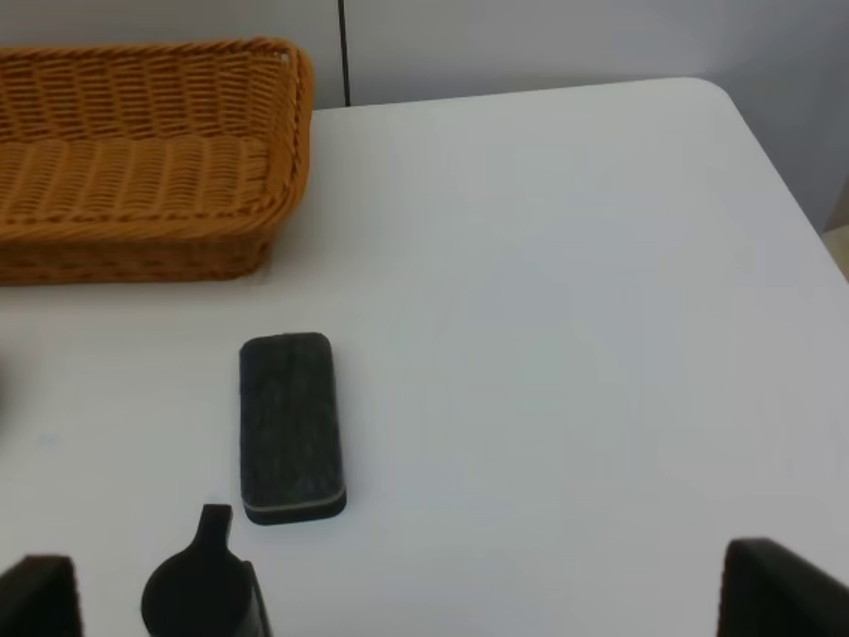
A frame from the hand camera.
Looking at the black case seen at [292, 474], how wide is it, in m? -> That'd be about 0.048 meters.
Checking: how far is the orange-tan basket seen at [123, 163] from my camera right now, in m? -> 0.622 meters from the camera.
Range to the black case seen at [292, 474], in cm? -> About 42.7 centimeters from the camera.
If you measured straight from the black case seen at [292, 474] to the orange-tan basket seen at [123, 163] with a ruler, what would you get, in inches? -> 11.9 inches
